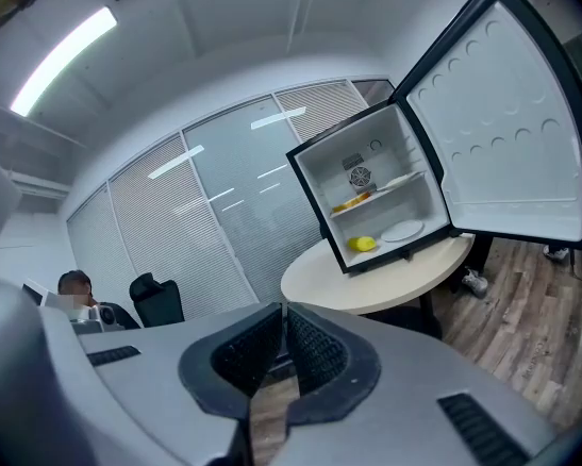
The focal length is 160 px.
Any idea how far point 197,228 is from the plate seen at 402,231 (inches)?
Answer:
61.9 inches
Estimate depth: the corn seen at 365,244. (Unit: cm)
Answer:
50.4 centimeters
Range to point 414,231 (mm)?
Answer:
438 millimeters
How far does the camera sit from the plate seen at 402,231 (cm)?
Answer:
48.6 centimeters
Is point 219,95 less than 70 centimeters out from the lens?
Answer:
No
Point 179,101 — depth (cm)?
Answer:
128.2 centimeters
